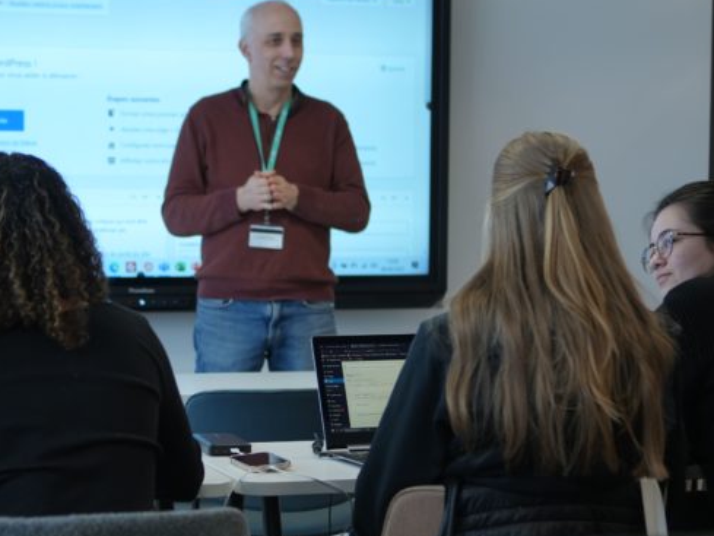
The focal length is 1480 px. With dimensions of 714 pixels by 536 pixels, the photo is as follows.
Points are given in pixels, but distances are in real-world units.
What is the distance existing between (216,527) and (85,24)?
396 cm

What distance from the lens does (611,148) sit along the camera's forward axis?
6.91 m

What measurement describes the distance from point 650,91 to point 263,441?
344cm

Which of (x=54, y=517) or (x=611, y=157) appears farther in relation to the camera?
(x=611, y=157)

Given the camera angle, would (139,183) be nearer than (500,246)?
No

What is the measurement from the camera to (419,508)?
2.85 meters

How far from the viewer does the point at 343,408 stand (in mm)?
3720

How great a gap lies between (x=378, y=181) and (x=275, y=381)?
1.94m

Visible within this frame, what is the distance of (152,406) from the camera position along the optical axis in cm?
270

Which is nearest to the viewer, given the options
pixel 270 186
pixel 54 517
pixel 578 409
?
pixel 54 517

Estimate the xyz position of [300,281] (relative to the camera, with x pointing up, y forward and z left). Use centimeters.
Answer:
(-5, 563, 22)

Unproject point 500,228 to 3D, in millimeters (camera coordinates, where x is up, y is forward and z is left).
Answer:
(75, 2878, -274)

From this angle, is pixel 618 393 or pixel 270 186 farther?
pixel 270 186

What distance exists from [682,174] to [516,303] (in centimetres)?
448

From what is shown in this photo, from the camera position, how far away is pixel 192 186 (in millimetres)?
5614

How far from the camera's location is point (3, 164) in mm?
2691

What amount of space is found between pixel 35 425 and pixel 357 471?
42.0 inches

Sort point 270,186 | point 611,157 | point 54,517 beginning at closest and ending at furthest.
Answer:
1. point 54,517
2. point 270,186
3. point 611,157

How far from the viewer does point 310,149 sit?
5755mm

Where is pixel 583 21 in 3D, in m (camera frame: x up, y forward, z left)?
(1.11, 6.83, -1.01)

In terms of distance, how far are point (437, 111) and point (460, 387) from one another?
3708 mm

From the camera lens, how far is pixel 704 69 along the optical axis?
7.03 meters

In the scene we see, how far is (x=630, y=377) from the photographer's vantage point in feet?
9.01
